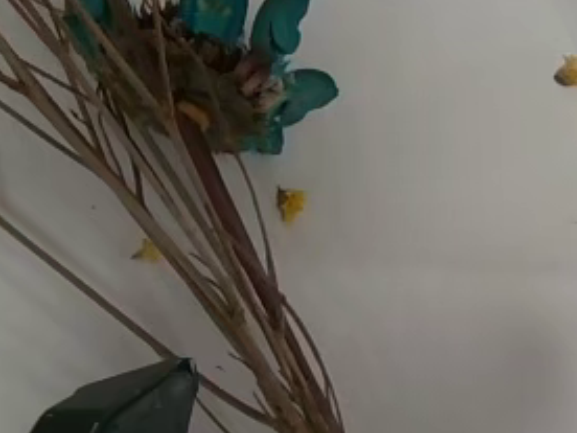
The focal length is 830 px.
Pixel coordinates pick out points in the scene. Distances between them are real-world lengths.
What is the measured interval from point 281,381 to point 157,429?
0.190 ft

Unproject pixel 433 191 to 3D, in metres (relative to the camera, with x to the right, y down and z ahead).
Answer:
(0.030, -0.005, 0.168)

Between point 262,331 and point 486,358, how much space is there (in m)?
0.04

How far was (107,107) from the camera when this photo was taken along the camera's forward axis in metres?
0.16

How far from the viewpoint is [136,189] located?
157mm

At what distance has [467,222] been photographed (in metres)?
0.17

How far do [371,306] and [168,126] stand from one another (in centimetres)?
4.9

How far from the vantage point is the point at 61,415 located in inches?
3.19

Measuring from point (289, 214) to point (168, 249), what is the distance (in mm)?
26

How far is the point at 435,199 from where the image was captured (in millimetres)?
167

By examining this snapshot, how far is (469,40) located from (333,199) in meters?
0.05

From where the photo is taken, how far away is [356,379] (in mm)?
151

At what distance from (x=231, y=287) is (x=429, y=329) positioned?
3.8cm

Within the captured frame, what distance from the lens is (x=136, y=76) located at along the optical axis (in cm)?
14.6

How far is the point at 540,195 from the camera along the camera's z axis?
16.8 cm

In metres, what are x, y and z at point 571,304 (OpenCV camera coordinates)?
(0.056, 0.017, 0.158)

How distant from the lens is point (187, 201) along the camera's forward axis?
0.15m

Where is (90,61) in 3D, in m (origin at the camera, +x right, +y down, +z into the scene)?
(-0.034, -0.027, 0.154)
